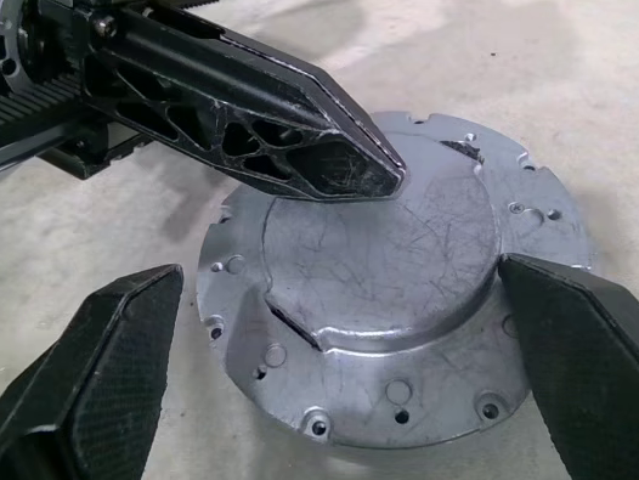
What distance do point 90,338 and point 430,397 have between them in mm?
64

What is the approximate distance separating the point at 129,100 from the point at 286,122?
37 mm

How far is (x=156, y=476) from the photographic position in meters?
0.127

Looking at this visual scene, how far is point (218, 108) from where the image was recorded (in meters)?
0.100

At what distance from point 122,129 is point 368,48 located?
12.8 cm

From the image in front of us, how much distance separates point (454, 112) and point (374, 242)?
0.311 ft

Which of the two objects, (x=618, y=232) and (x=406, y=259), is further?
(x=618, y=232)

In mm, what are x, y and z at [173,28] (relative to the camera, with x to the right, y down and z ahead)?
(-32, -46, 101)

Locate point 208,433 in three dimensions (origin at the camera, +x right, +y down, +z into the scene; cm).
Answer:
(-3.0, 5.3, 13.0)

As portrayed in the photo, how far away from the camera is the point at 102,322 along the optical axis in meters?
0.069

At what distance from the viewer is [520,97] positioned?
0.178 m

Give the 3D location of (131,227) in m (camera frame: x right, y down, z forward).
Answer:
(-0.070, -0.005, 0.175)

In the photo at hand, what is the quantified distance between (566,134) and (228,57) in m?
0.123

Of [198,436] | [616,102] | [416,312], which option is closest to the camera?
[416,312]

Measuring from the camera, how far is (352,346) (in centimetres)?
10.1

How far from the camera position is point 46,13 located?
10.0cm

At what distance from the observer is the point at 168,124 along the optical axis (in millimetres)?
109

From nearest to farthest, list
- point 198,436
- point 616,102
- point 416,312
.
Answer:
point 416,312 < point 198,436 < point 616,102

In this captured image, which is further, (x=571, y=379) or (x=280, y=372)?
(x=280, y=372)

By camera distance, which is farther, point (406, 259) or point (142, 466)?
point (406, 259)

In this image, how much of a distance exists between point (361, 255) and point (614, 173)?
9.9 cm

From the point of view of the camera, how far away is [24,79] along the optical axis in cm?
10.7

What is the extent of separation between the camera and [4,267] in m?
0.176
